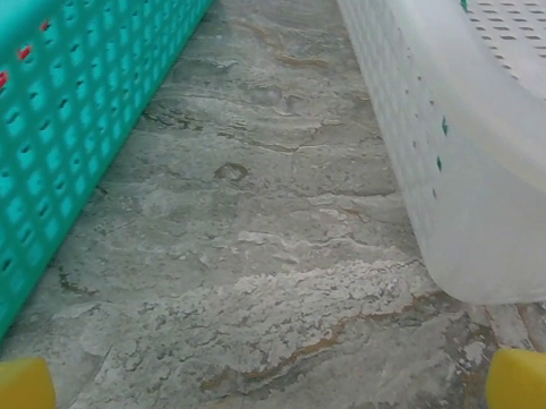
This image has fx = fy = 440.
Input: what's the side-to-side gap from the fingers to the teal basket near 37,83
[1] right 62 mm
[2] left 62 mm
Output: [2] left 62 mm
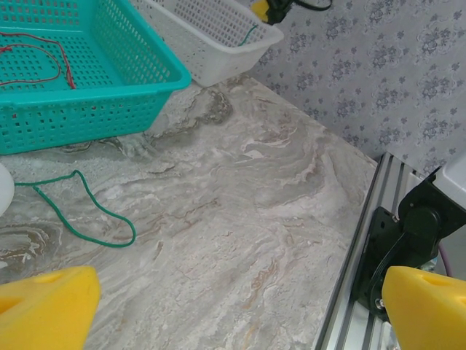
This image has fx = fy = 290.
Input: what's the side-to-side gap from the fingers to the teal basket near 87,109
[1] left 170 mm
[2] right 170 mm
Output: [1] left 170 mm
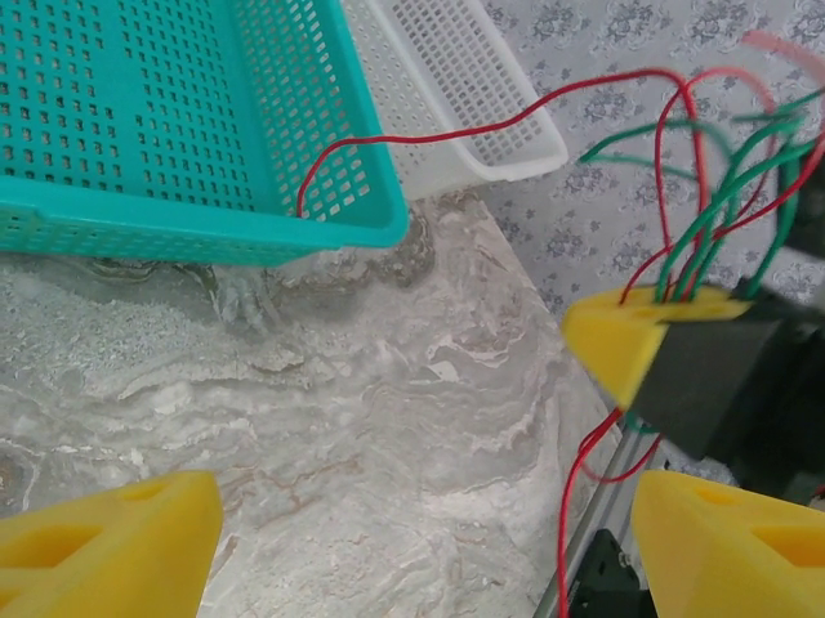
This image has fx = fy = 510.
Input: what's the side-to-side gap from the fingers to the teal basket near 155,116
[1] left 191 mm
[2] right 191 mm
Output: [1] left 191 mm
